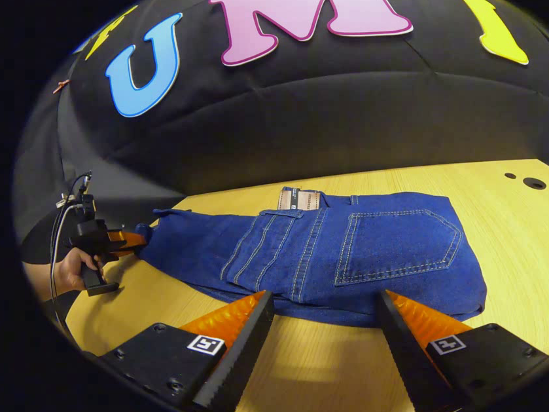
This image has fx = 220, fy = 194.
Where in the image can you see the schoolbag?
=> schoolbag not found
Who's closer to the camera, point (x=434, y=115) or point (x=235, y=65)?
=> point (x=434, y=115)
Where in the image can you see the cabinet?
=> no cabinet in view
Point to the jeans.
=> (x=318, y=253)
